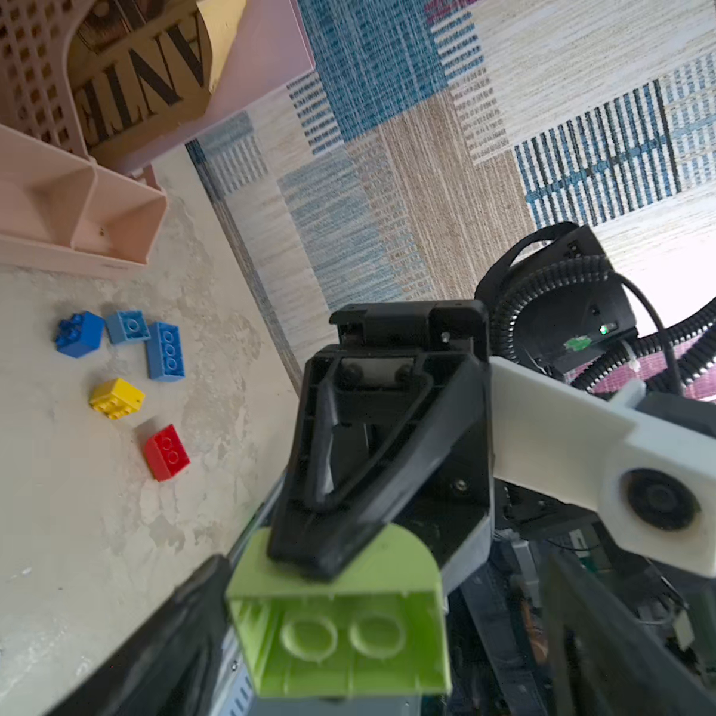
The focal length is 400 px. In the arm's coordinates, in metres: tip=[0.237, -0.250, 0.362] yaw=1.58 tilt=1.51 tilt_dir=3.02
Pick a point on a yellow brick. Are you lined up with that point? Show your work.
Yellow brick: pixel (117, 398)
Going straight down, the gripper lands at: (396, 573)
Error right in the image ≈ 0.030 m (measured parallel to the ground, though from here the point appears left of the landing spot)
Error up in the image ≈ 0.242 m
Image right, in the arm's axes = (cos(yaw), sin(yaw)) = (cos(1.58), sin(1.58)) = (-0.009, 1.000)
Image up, in the arm's axes = (-sin(yaw), cos(yaw)) = (-1.000, -0.009)
Move = error right · image right + error up · image up = 0.030 · (-0.009, 1.000) + 0.242 · (-1.000, -0.009) = (-0.242, 0.028) m
Target = tip + move = (0.237, -0.250) + (-0.242, 0.028) = (-0.005, -0.222) m
Distance to move = √((-0.242)² + 0.028²) = 0.244 m
Lined up (within 0.02 m)? 0.244 ≥ 0.02, so no
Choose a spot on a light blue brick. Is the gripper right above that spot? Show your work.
Light blue brick: pixel (125, 321)
Going straight down, the gripper lands at: (396, 573)
Error right in the image ≈ -0.010 m
Error up in the image ≈ 0.319 m
Image right, in the arm's axes = (cos(yaw), sin(yaw)) = (cos(1.58), sin(1.58)) = (-0.009, 1.000)
Image up, in the arm's axes = (-sin(yaw), cos(yaw)) = (-1.000, -0.009)
Move = error right · image right + error up · image up = -0.010 · (-0.009, 1.000) + 0.319 · (-1.000, -0.009) = (-0.319, -0.013) m
Target = tip + move = (0.237, -0.250) + (-0.319, -0.013) = (-0.082, -0.263) m
Distance to move = √((-0.319)² + (-0.013)²) = 0.319 m
Lined up (within 0.02 m)? 0.319 ≥ 0.02, so no
